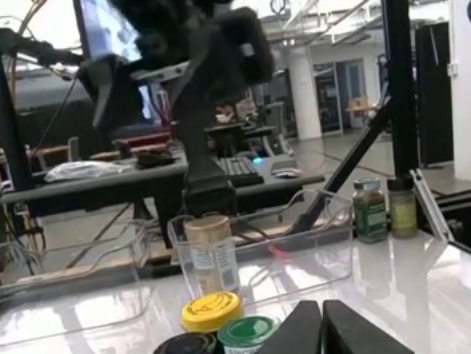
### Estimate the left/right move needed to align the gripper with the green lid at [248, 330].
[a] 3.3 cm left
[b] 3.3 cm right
a

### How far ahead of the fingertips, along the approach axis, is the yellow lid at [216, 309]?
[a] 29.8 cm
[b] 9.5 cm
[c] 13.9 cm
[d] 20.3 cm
d

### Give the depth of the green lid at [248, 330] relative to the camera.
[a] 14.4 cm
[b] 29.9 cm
b

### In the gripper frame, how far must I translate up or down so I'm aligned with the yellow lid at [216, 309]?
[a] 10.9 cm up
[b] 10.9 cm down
b

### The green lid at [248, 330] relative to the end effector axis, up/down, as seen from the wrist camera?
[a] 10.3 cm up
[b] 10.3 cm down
b

